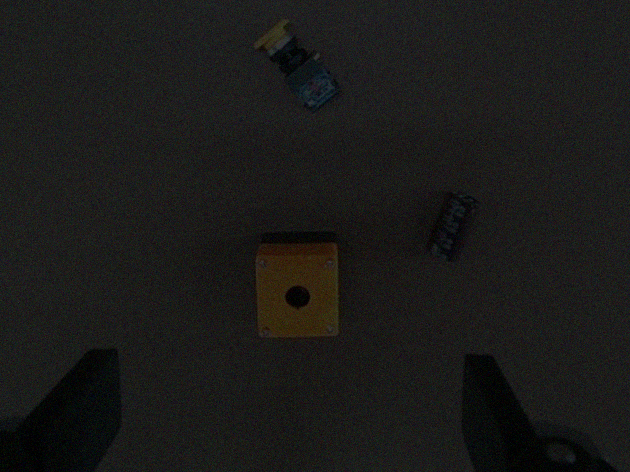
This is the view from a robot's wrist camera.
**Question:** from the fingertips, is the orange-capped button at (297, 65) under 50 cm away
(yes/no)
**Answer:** yes

